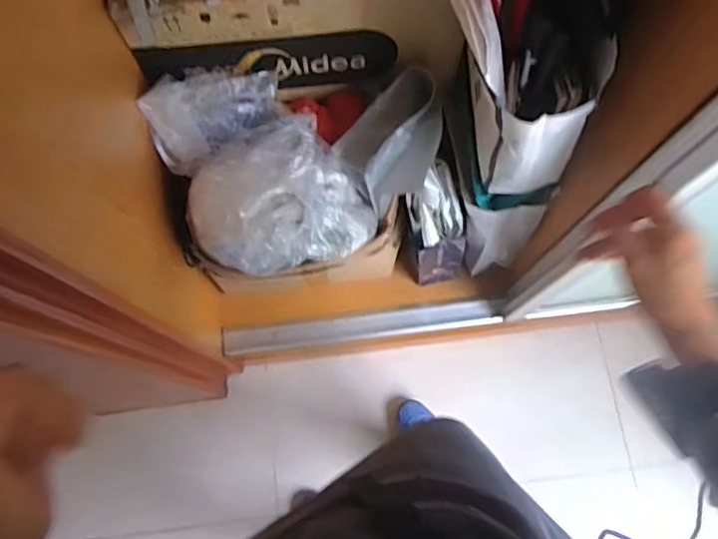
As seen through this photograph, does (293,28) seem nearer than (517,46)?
No

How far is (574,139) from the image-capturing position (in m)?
0.694

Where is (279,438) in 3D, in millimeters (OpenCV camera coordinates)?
(-185, 394, 1310)

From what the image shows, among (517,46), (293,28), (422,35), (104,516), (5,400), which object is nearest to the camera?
(5,400)

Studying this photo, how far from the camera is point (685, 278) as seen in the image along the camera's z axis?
0.390 metres

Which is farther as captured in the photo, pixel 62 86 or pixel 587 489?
pixel 587 489

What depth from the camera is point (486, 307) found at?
1.249 metres

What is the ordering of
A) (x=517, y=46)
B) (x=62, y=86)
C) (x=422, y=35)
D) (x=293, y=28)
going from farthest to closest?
(x=422, y=35) → (x=293, y=28) → (x=517, y=46) → (x=62, y=86)

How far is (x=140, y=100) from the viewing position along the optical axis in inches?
32.77

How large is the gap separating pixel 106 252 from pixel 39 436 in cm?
43.8

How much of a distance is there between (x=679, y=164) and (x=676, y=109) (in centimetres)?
11.4

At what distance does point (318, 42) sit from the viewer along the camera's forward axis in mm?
866

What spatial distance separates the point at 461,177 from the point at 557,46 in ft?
1.096

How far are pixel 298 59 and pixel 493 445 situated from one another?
99.1 centimetres

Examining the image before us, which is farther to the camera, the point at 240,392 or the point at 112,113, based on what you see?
the point at 240,392

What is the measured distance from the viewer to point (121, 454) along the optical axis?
124.8 centimetres

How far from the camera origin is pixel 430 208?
96.6 cm

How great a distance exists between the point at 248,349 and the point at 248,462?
0.907 feet

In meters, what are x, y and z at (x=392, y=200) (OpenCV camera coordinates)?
(0.057, -0.118, 0.960)

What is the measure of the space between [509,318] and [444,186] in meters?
0.385

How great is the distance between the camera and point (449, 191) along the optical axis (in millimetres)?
970

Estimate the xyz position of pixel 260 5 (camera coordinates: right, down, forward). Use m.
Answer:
(-0.133, -0.356, 0.759)

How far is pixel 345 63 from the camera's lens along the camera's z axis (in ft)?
2.948
